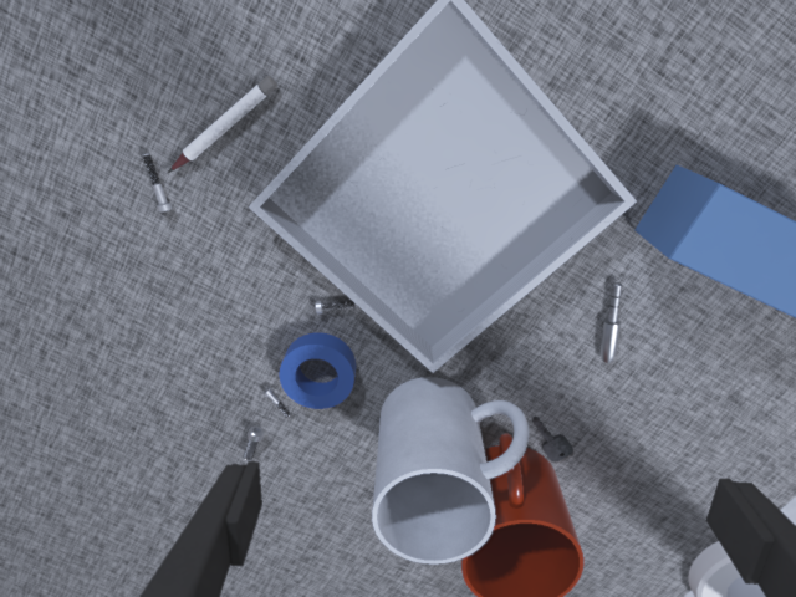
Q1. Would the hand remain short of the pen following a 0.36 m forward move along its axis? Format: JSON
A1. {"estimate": false}

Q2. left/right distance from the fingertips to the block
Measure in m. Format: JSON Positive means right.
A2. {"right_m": 0.169}

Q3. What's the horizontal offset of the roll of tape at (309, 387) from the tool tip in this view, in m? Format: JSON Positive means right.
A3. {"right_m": -0.090}

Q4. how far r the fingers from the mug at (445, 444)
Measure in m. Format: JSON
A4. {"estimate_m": 0.261}

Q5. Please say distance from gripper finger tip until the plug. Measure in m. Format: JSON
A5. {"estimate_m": 0.328}

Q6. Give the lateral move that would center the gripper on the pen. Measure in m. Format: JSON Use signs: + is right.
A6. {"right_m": -0.132}

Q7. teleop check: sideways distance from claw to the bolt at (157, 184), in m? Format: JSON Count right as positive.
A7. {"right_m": -0.183}

